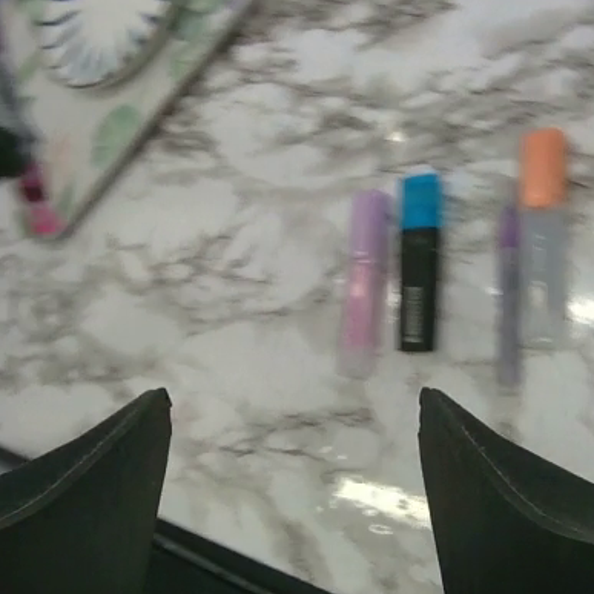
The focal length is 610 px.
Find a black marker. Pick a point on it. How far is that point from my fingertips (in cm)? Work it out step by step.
Where the fingertips would meet: at (292, 407), depth ≈ 14.9 cm
Black marker: at (421, 189), depth ≈ 35.7 cm
Ahead = object depth - fingertip depth = 35.7 - 14.9 = 20.8 cm
Right of the fingertips ≈ 6.8 cm
Down from the fingertips ≈ -10.1 cm
Total distance = √(ahead² + right² + down²) = √(20.8² + 6.8² + (-10.1)²) = 24.1 cm
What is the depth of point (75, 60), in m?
0.566
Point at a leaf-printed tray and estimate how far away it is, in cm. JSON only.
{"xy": [89, 131], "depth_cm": 56.4}
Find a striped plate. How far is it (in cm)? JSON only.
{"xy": [106, 8], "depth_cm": 55.2}
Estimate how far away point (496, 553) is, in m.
0.085
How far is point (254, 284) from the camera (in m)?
0.441
